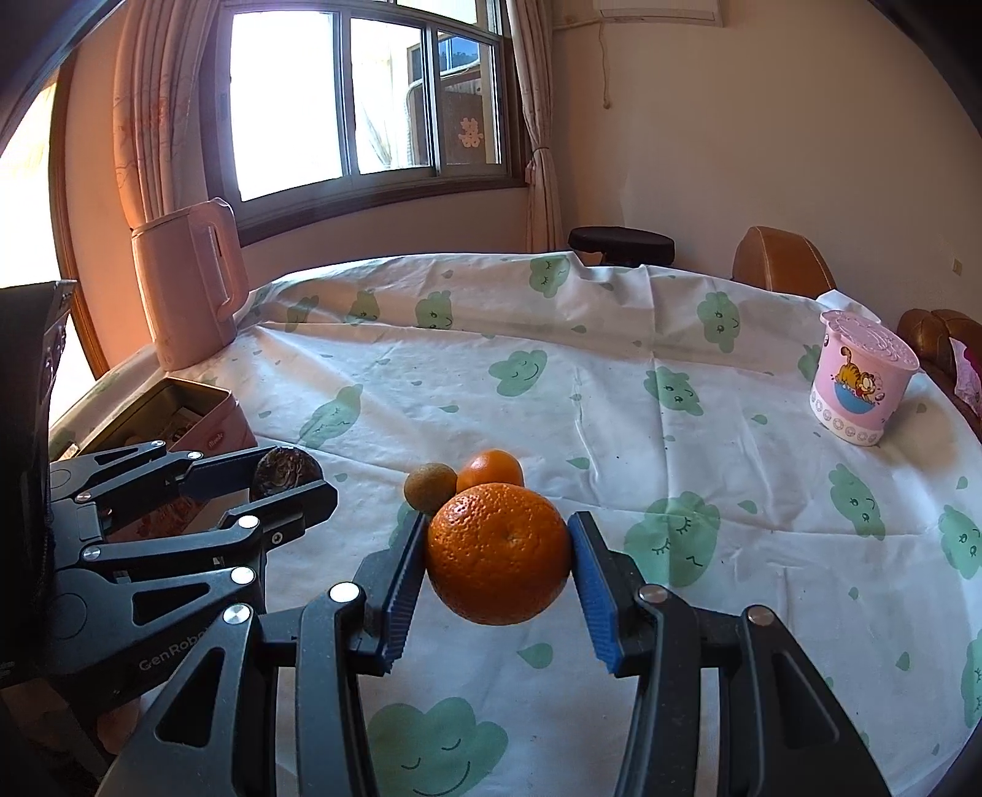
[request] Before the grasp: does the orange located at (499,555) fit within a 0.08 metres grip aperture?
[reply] yep
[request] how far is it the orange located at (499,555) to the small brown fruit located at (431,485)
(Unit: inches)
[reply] I'd say 3.5 inches.
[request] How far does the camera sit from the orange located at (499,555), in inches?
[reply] The depth is 3.9 inches.
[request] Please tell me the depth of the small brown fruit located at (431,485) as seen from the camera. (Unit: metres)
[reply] 0.181 metres from the camera.
